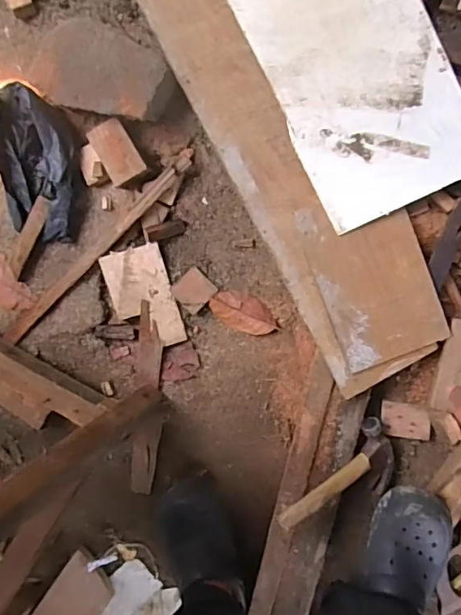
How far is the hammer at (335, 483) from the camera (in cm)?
80.9
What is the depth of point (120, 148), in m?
0.812
